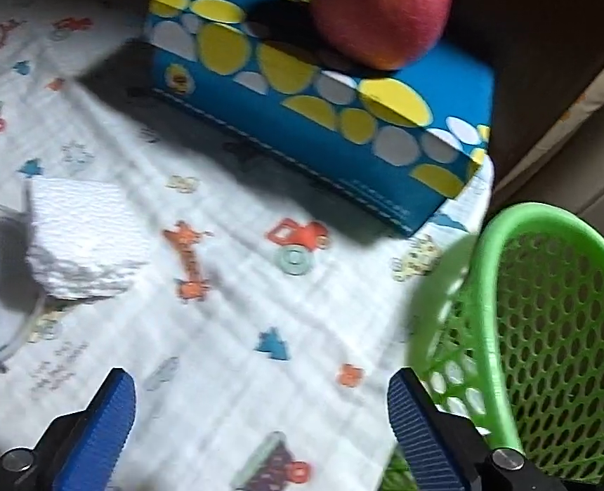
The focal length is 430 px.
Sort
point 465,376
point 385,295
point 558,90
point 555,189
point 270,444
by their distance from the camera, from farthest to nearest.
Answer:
point 555,189 > point 558,90 > point 385,295 > point 465,376 > point 270,444

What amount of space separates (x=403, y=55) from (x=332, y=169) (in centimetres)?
8.9

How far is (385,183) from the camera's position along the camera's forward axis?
26.7 centimetres

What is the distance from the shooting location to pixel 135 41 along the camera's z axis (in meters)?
0.326

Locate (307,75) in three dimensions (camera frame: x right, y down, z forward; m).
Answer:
(0.004, -0.095, 0.229)

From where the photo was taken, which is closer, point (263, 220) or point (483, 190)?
point (263, 220)

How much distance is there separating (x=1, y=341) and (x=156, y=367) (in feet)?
0.271

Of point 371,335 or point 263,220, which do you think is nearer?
point 371,335

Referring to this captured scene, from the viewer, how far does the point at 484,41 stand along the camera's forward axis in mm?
310

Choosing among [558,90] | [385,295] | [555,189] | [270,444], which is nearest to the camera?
[270,444]

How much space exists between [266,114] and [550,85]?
0.243 m

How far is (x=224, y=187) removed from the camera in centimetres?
27.0

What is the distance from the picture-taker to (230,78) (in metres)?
0.247

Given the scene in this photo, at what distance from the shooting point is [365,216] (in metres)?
0.292

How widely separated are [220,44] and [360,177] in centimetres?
12.0

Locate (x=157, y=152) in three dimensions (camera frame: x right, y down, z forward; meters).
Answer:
(-0.093, -0.061, 0.267)

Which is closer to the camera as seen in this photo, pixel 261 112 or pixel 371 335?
pixel 371 335

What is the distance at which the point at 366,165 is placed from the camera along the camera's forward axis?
0.861 feet

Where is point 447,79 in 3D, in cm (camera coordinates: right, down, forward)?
(9.9, -11.1, 26.6)

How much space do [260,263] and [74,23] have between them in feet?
0.950

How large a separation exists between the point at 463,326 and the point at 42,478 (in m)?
0.238

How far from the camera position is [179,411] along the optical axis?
7.36 inches

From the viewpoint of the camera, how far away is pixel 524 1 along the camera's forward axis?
0.889ft
